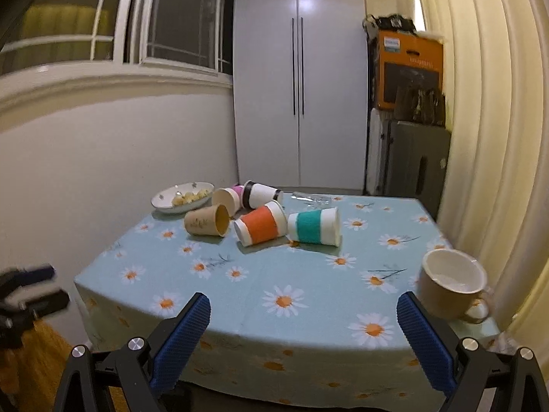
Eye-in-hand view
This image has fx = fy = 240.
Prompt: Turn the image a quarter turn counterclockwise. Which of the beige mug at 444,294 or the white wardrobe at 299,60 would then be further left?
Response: the white wardrobe

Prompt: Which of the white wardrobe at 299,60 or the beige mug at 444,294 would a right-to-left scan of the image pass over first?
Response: the beige mug

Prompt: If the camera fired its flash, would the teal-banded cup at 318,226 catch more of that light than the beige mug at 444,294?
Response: no

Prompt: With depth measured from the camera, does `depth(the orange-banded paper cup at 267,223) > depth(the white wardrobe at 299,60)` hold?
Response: no

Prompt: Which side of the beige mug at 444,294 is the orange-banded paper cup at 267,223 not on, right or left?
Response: right

